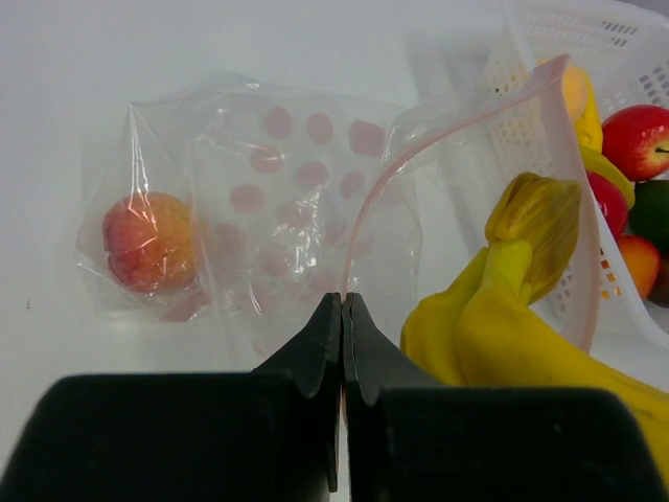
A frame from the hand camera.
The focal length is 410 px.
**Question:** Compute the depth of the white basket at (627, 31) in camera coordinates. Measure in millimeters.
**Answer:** 451 millimeters or so.

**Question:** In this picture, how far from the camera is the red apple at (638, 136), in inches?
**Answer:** Roughly 16.4 inches.

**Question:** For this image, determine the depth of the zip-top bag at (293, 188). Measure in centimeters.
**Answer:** About 34.5 centimeters from the camera.

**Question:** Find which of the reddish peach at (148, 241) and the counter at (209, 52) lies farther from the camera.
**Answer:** It's the counter.

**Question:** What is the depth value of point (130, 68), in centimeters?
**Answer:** 33.6 centimeters, roughly.

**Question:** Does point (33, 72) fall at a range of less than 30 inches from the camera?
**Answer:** Yes.

